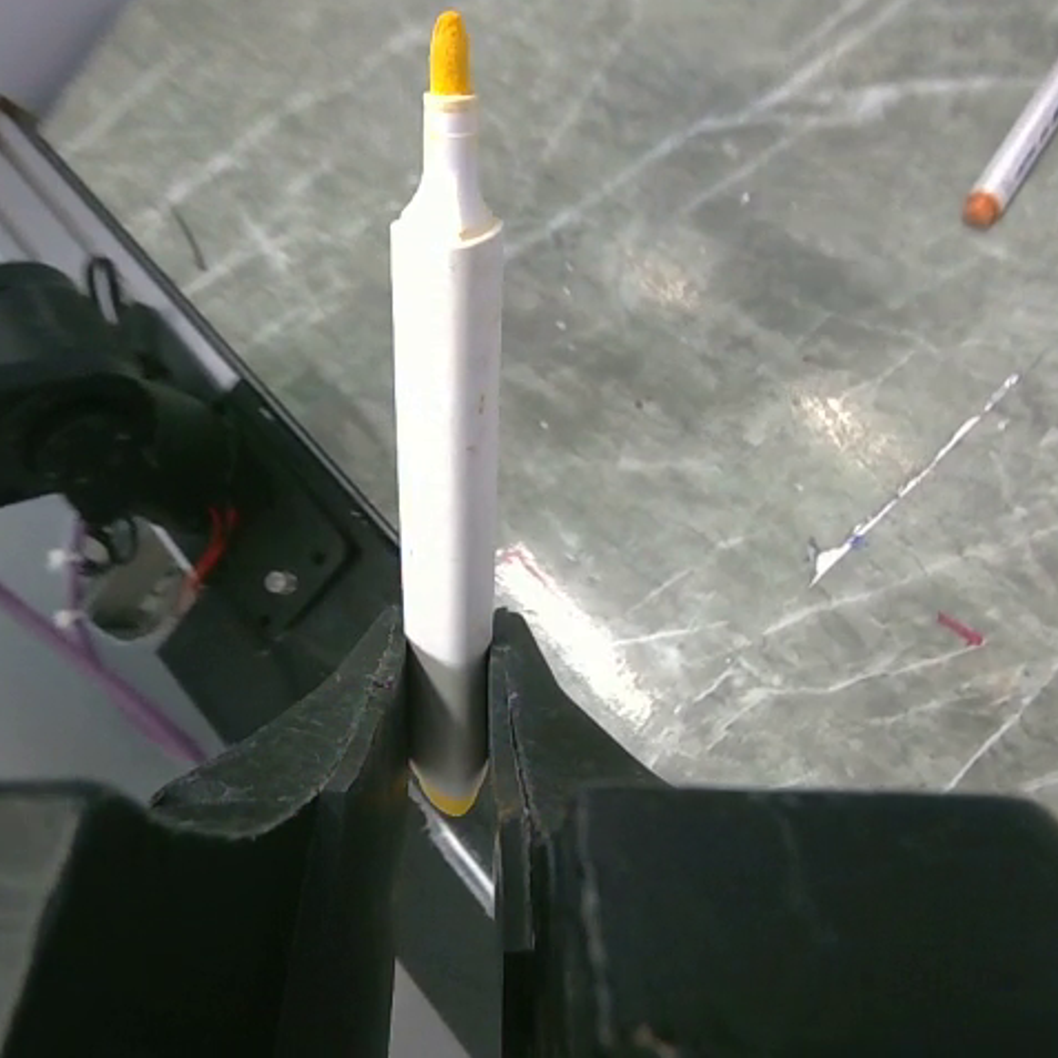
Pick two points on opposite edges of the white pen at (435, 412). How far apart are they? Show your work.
Real size ≈ 1.2 cm
Endpoints: (395, 412), (497, 412)
Size in the image = 497 − 395 = 102 px
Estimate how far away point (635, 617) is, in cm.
35.1
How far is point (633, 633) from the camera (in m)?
0.35
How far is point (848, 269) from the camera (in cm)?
33.6
